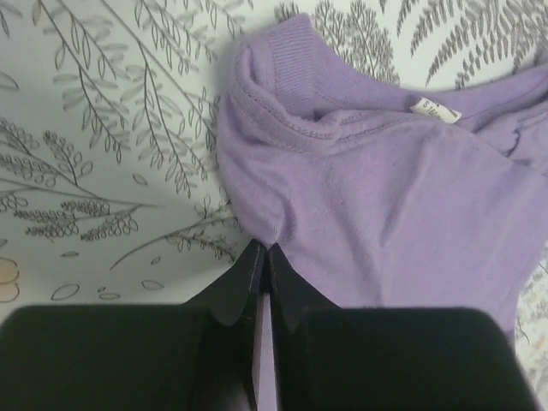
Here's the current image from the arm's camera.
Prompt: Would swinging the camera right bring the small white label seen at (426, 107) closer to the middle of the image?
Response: Yes.

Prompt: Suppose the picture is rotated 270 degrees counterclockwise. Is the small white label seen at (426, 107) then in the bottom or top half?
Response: Bottom.

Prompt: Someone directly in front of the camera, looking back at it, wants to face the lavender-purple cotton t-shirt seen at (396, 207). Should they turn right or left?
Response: Left.

